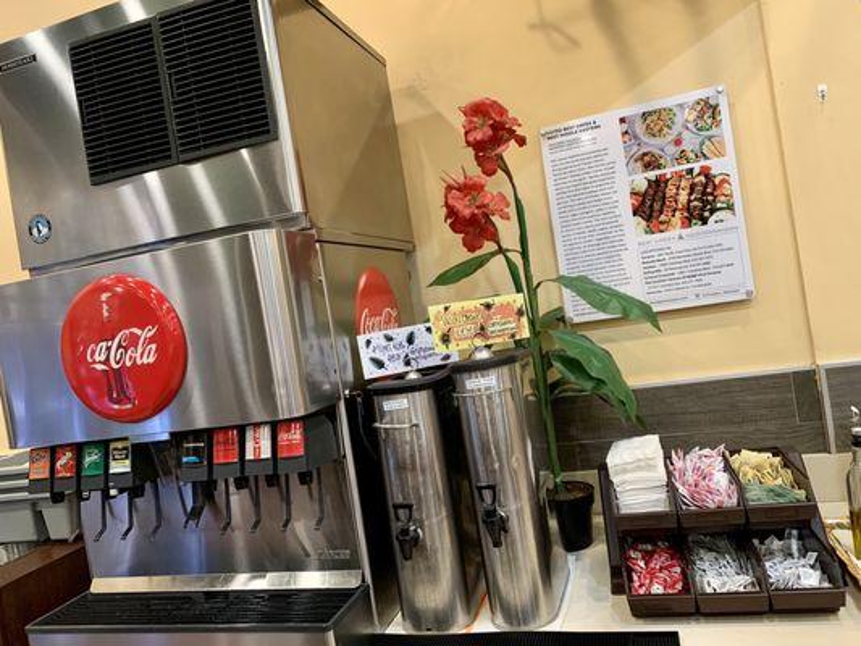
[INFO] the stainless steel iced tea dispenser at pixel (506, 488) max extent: 1.8 ft
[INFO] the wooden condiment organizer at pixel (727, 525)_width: 1.4 ft
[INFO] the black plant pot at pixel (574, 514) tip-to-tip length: 0.5 ft
